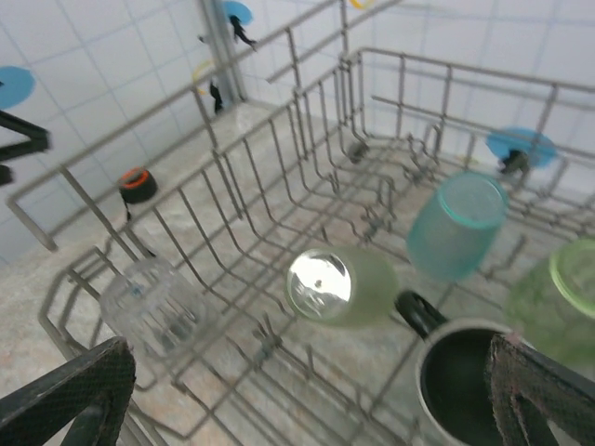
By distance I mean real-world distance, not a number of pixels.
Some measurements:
Please determine how far apart pixel x=537, y=73 and pixel x=390, y=242 are.
Answer: About 10.6 inches.
Please determine how far apart pixel x=347, y=165 and pixel x=196, y=55 are.
Answer: About 15.4 inches.
Please determine how far apart pixel x=147, y=340 and pixel x=527, y=162 are.
Answer: About 20.8 inches.
Along the viewing direction, how far away is pixel x=527, y=162?
Answer: About 20.1 inches.
Tell me: pixel x=196, y=55 or pixel x=537, y=73, which is nearer the camera?
Answer: Pixel x=537, y=73.
the depth at pixel x=452, y=207?
Answer: About 11.8 inches.
Work out whether pixel x=347, y=165 or pixel x=147, y=340 is the more distant one.
Answer: Pixel x=347, y=165.
How far is pixel x=390, y=242 from where the picture was taken?
Answer: About 17.3 inches.
